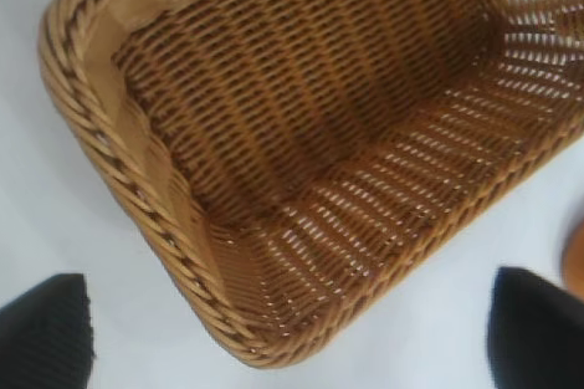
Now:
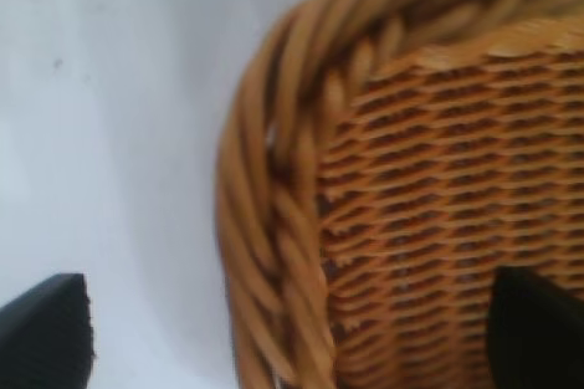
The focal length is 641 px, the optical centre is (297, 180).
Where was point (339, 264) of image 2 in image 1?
[170, 133]
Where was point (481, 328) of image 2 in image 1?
[276, 153]
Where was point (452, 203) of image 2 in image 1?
[222, 80]
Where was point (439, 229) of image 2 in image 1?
[221, 97]
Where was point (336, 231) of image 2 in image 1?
[159, 116]
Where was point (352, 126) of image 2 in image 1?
[142, 55]
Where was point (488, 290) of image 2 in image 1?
[269, 123]
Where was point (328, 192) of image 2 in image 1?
[145, 95]
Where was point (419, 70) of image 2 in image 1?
[171, 10]
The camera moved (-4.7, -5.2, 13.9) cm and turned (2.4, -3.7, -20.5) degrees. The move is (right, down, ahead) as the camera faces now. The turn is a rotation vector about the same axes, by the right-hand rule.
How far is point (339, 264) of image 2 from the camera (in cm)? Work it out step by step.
Match in image 1: (170, 133)
Lens distortion: small
Corrected for the turn = (170, 133) rotated by (-2.4, 3.7, 20.5) degrees = (231, 126)
Parallax in y = 126 - 264 = -138 px
Pixels from centre = 126 - 180 = -54 px
Depth = (focal length × move down - pixels from centre × move ahead) / parallax = (641 × (-5.2) - (-54) × 13.9) / (-138) = (-3333.2 - (-750.6)) / (-138) = -2582.6 / (-138) = 18.7 cm
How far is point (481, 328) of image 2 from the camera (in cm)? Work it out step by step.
Match in image 1: (276, 153)
Lens distortion: small
Corrected for the turn = (276, 153) rotated by (-2.4, 3.7, 20.5) degrees = (323, 181)
Parallax in x = 323 - 481 = -158 px
Pixels from centre = 323 - 297 = 26 px
Depth = (focal length × move right - pixels from centre × move ahead) / parallax = (641 × (-4.7) - 26 × 13.9) / (-158) = (-3012.7 - 361.4) / (-158) = -3374.1 / (-158) = 21.4 cm
